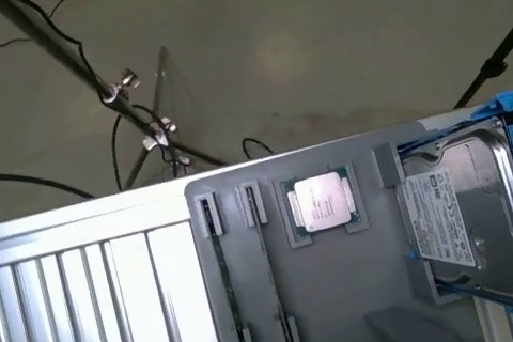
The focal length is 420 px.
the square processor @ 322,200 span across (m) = 0.050
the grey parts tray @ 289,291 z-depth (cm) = 34.6
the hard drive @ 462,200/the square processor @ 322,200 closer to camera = hard drive
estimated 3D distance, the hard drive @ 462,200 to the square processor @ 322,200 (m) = 0.111
